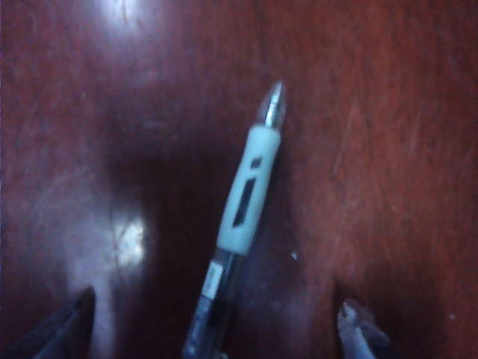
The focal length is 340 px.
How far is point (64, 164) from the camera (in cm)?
10.8
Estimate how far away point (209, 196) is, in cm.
11.1
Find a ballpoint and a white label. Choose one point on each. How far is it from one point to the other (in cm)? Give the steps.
Ballpoint: pixel (246, 198), depth ≈ 10.1 cm
White label: pixel (214, 272), depth ≈ 10.0 cm
Gap in the image plane ≈ 2.4 cm
Depth gap = 10.1 - 10.0 = 0.1 cm
Straight-line distance = √(gap in the image plane² + depth gap²) = √(2.4² + 0.1²) = 2.4 cm
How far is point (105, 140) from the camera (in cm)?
10.9
